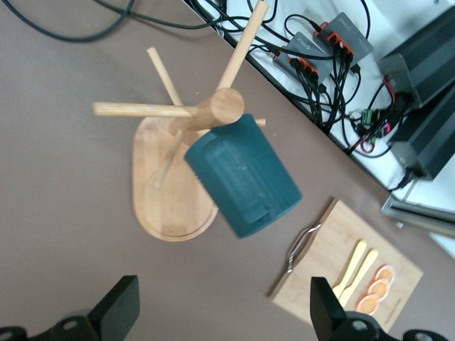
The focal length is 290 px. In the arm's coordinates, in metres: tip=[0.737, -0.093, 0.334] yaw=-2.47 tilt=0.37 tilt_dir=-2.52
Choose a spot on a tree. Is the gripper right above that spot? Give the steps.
Tree: at (162, 202)
Spot straight below the gripper: (163, 203)
Error right in the image ~ -0.002 m
Error up in the image ~ 0.002 m
Image right, in the arm's axes = (cos(yaw), sin(yaw)) = (cos(-2.47), sin(-2.47)) = (-0.783, -0.622)
Image up, in the arm's axes = (-sin(yaw), cos(yaw)) = (0.622, -0.783)
Move = error right * image right + error up * image up = -0.002 * (-0.783, -0.622) + 0.002 * (0.622, -0.783) = (0.003, 0.000) m
Goal = tip + move = (0.737, -0.093) + (0.003, 0.000) = (0.740, -0.093) m
Distance to move = sqrt(0.003**2 + 0.000**2) = 0.003 m
Lined up (within 0.02 m)? 0.003 < 0.02, so yes
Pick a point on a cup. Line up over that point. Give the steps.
Cup: at (242, 176)
Spot straight below the gripper: (163, 203)
Error right in the image ~ 0.039 m
Error up in the image ~ 0.060 m
Image right, in the arm's axes = (cos(yaw), sin(yaw)) = (cos(-2.47), sin(-2.47)) = (-0.783, -0.622)
Image up, in the arm's axes = (-sin(yaw), cos(yaw)) = (0.622, -0.783)
Move = error right * image right + error up * image up = 0.039 * (-0.783, -0.622) + 0.060 * (0.622, -0.783) = (0.007, -0.071) m
Goal = tip + move = (0.737, -0.093) + (0.007, -0.071) = (0.744, -0.164) m
Distance to move = sqrt(0.007**2 + (-0.071)**2) = 0.071 m
Already lined up (within 0.02 m)? 0.071 >= 0.02, so no
